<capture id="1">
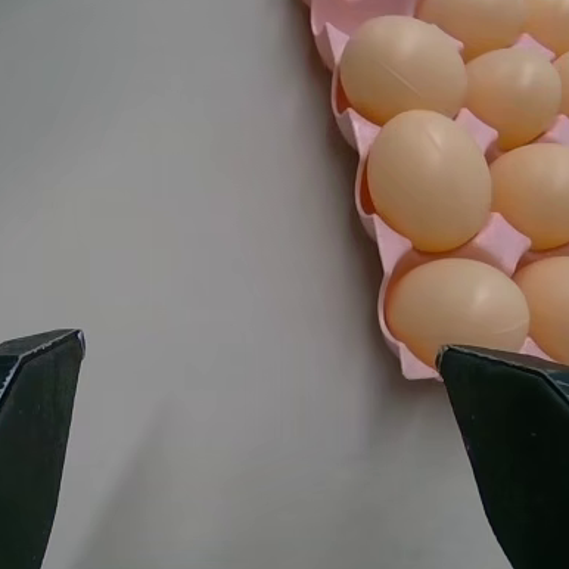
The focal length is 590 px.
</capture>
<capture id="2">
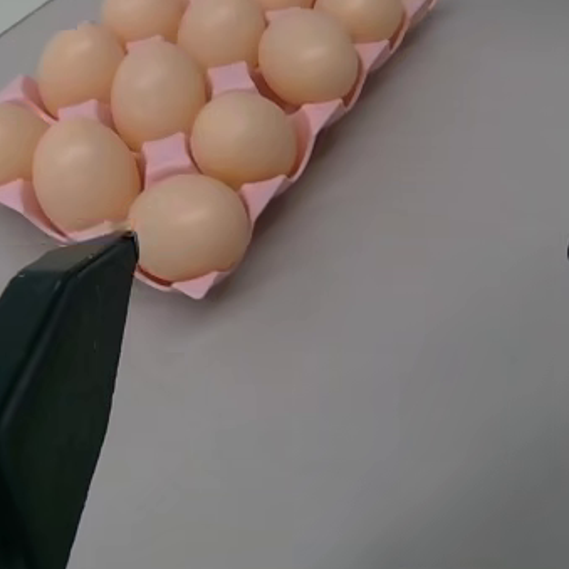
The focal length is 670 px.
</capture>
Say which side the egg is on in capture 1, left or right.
right

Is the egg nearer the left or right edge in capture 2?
left

